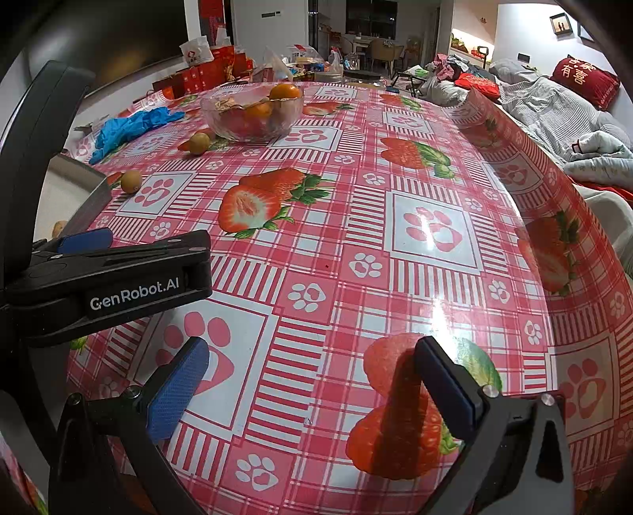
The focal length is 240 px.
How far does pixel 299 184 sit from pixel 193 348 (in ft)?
0.484

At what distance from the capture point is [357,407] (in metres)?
0.097

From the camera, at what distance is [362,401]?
98 mm

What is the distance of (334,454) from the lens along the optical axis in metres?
0.084

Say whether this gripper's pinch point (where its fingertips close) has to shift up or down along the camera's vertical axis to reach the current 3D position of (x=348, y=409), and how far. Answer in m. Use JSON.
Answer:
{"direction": "down", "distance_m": 0.026}

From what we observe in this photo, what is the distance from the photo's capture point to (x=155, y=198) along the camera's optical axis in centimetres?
19.1

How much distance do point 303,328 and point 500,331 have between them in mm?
120

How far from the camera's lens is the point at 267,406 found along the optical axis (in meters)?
0.098

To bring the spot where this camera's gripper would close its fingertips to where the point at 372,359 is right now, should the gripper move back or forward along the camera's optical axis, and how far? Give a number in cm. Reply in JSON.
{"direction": "back", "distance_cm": 1.9}

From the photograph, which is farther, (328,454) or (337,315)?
(337,315)

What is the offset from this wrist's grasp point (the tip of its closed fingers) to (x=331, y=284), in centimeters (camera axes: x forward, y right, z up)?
(0.6, 1.1, 2.9)

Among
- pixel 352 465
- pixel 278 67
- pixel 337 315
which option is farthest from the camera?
pixel 278 67

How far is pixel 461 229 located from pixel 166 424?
8.39 inches

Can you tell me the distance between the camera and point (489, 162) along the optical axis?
232 millimetres

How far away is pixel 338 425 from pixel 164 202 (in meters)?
0.216

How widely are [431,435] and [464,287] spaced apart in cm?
9.2

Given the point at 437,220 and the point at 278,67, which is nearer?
the point at 437,220

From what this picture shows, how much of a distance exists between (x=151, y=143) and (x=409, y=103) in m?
0.469

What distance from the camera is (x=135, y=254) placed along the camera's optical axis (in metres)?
0.078

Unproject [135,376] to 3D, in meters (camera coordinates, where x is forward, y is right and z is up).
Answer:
(0.101, -0.097, -0.059)

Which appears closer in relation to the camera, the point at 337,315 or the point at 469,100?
the point at 337,315

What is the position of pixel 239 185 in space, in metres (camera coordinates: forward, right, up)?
(0.193, -0.060, 0.073)

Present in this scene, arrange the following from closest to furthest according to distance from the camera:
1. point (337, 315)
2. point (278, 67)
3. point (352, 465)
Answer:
point (352, 465)
point (337, 315)
point (278, 67)

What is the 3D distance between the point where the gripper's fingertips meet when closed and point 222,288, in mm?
58

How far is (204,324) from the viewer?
12.1 cm

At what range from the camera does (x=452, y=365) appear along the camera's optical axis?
3.10 inches

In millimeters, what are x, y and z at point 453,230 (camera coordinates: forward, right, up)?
(161, 110, 31)
